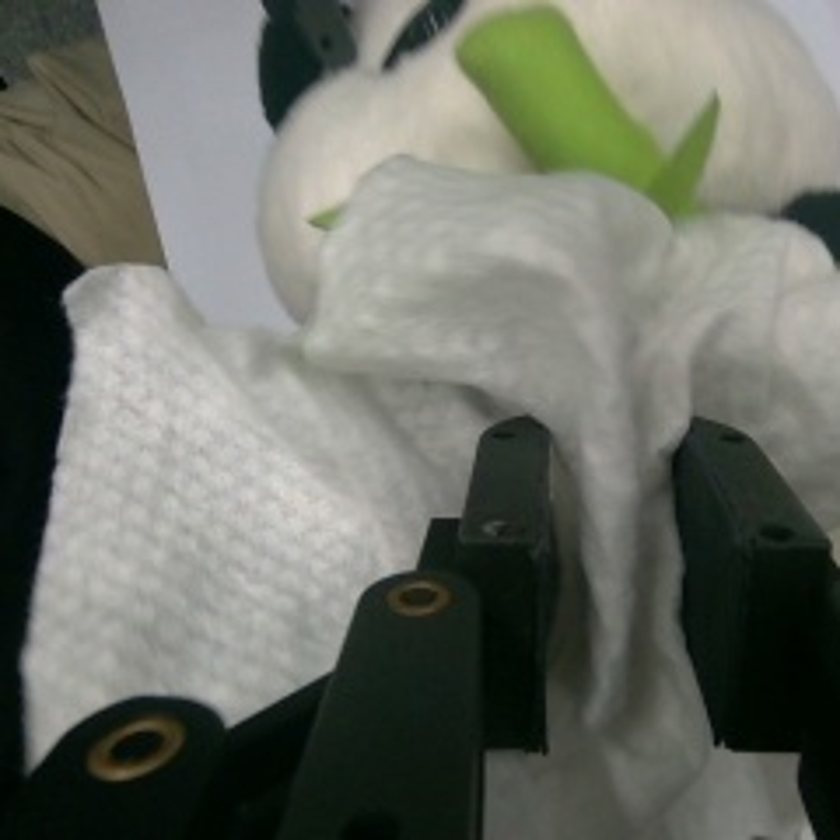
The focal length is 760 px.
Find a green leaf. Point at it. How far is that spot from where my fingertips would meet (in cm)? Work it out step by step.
Where the fingertips would meet: pixel (595, 464), depth ≈ 11.2 cm
Green leaf: pixel (565, 89), depth ≈ 11.9 cm
Ahead = object depth − fingertip depth = 11.9 − 11.2 = 0.7 cm
Right of the fingertips ≈ -0.4 cm
Down from the fingertips ≈ -5.8 cm
Straight-line distance = √(ahead² + right² + down²) = √(0.7² + (-0.4)² + (-5.8)²) = 5.9 cm
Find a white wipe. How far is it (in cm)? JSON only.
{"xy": [320, 474], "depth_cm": 11.1}
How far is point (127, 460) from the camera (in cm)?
11.1
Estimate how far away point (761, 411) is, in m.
0.109
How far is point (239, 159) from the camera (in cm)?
25.1
